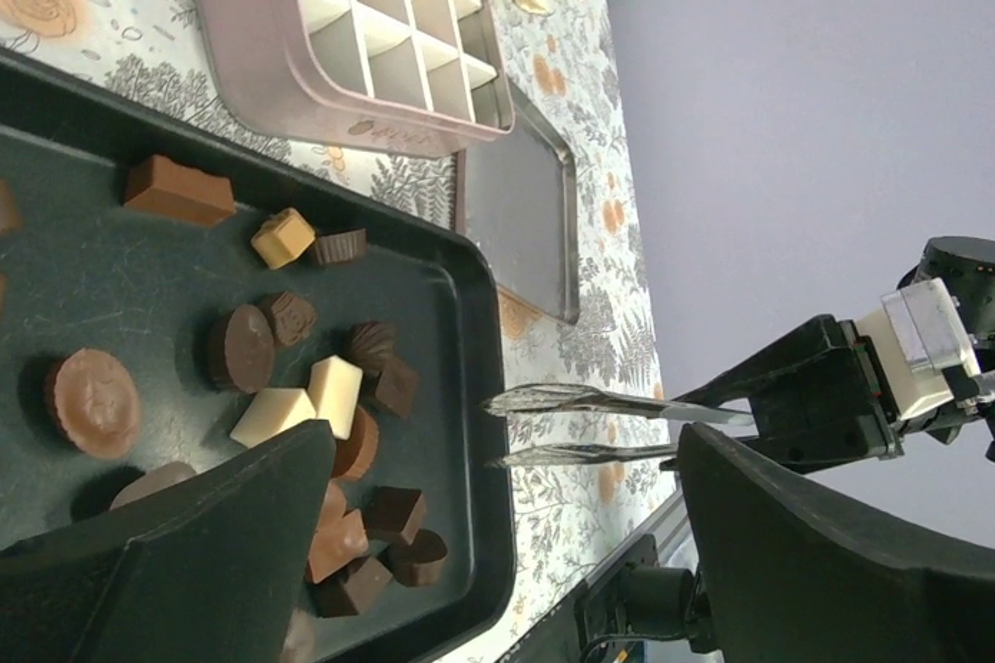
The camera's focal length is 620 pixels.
The black tray located at 125,278 is to the right of the end effector, true?
Answer: No.
How far forward is the black tray located at 125,278, measured from the fingertips along where the gripper points, in centimetres?
Answer: 8.7 cm.
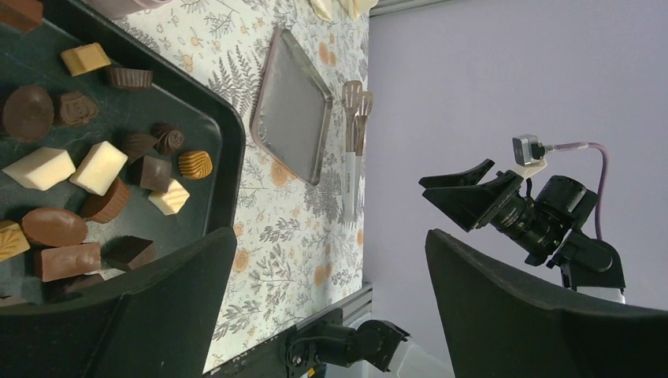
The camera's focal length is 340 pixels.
The tray located at 177,102 is to the right of the end effector, true?
Answer: No.
How far forward is the chocolate located at 28,104, measured from the fingertips along where the gripper points, in centimetres?
Answer: 9.2 cm.
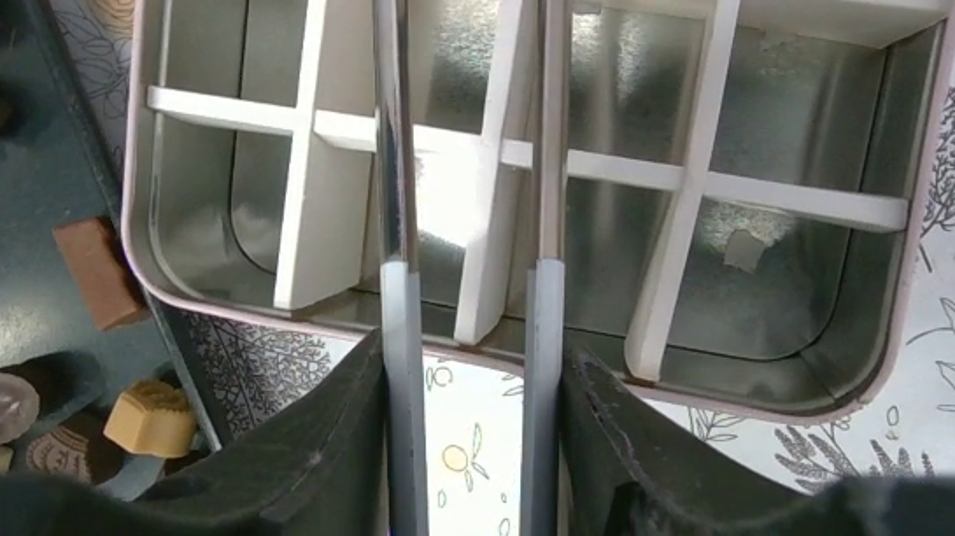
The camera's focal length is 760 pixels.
The black tray located at 4,314 is to the right of the end effector, true?
Answer: No.
How far forward is the black tray located at 4,314, measured from the fingertips along where the gripper points, in centimetres?
Answer: 7.3 cm.
